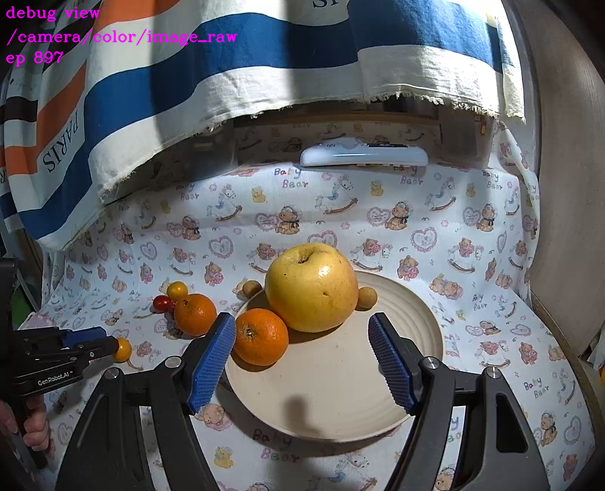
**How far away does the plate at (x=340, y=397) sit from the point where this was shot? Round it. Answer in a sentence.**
Judging by eye, the plate at (x=340, y=397) is 16 cm from the camera.

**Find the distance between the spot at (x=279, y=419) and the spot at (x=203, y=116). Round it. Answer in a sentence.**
The spot at (x=279, y=419) and the spot at (x=203, y=116) are 25 cm apart.

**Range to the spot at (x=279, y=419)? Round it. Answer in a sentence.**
The distance between the lens and the spot at (x=279, y=419) is 13 cm.

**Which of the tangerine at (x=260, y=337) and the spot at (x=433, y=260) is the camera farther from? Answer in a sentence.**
In terms of distance to the camera, between the tangerine at (x=260, y=337) and the spot at (x=433, y=260) the larger belongs to the spot at (x=433, y=260).

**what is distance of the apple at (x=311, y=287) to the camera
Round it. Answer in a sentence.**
The camera sees the apple at (x=311, y=287) at a depth of 18 cm.

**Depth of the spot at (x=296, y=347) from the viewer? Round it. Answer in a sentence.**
Measured from the camera, the spot at (x=296, y=347) is 21 cm away.

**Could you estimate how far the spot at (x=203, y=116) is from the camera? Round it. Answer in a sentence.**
The estimated depth of the spot at (x=203, y=116) from the camera is 17 cm.

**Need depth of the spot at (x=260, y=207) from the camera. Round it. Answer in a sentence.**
In camera coordinates, the spot at (x=260, y=207) has a depth of 26 cm.

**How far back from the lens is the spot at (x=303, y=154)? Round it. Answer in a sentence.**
The spot at (x=303, y=154) appears at a camera distance of 24 cm.

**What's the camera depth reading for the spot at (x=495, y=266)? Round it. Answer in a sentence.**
The spot at (x=495, y=266) is at a depth of 24 cm.

